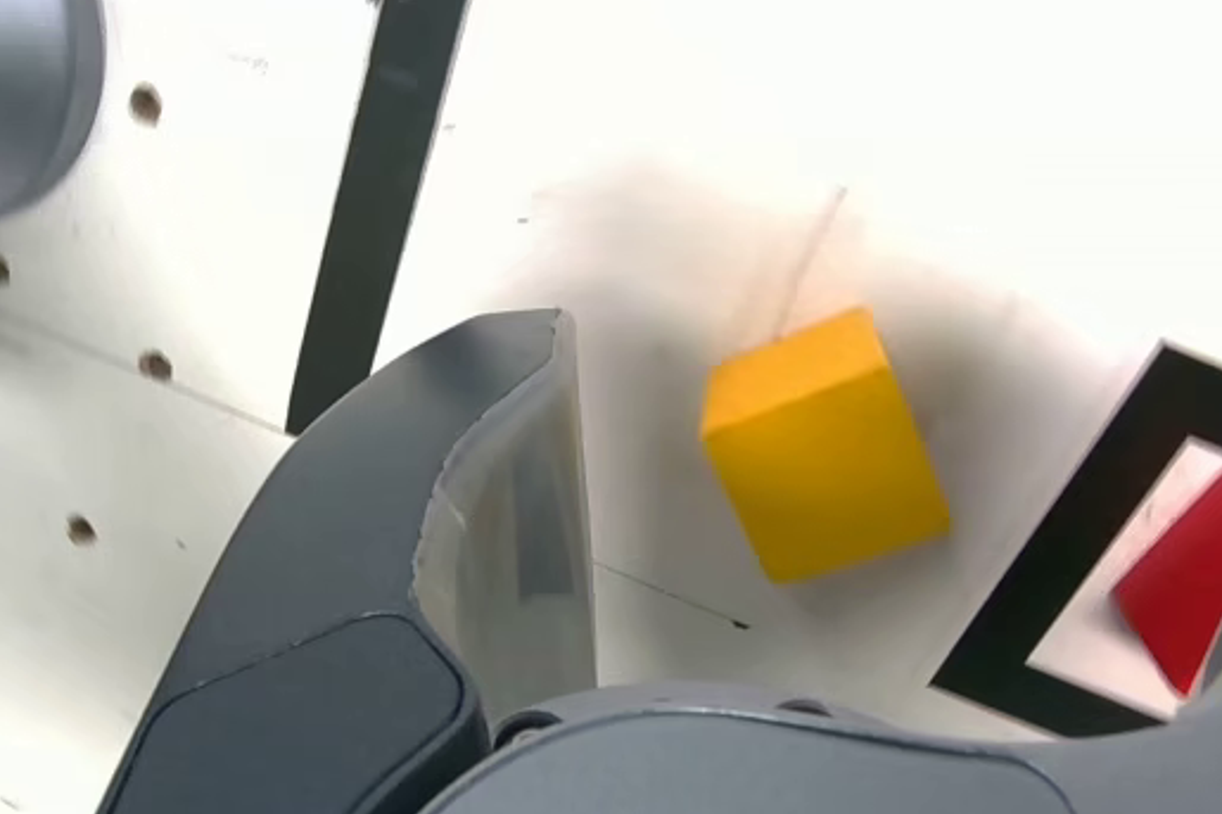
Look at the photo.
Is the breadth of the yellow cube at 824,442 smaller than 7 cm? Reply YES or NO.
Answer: YES.
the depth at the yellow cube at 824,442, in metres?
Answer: 0.185
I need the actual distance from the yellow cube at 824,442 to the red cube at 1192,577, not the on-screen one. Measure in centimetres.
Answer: 11.0
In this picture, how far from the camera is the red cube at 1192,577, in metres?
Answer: 0.220
